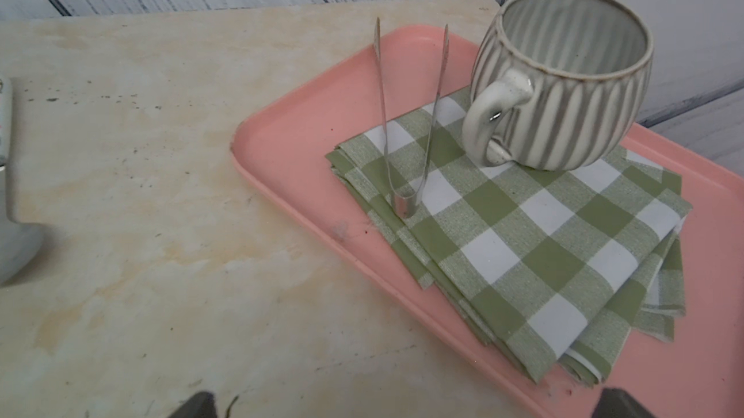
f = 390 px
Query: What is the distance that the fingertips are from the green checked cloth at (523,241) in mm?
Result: 125 millimeters.
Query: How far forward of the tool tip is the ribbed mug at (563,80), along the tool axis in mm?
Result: 133 millimeters.
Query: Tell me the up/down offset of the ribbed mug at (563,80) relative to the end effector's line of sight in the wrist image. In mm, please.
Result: 38 millimeters up.
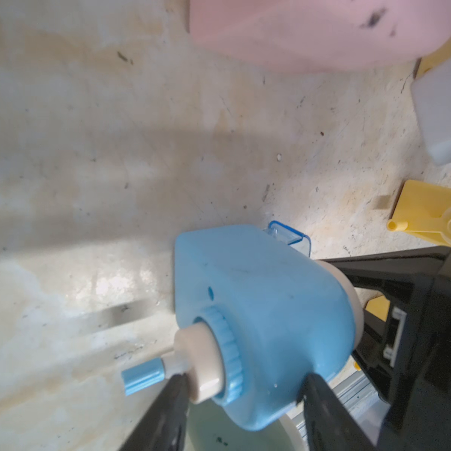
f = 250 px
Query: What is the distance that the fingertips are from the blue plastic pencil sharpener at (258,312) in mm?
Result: 25 millimeters.
